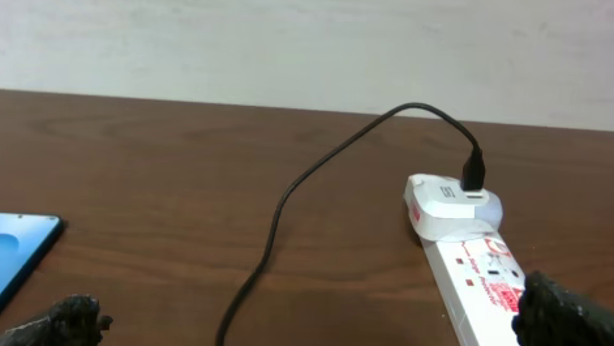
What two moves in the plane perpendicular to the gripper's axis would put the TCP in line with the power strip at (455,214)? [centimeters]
Go 13.1cm right and 10.4cm down.
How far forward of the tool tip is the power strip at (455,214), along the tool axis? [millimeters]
228mm.
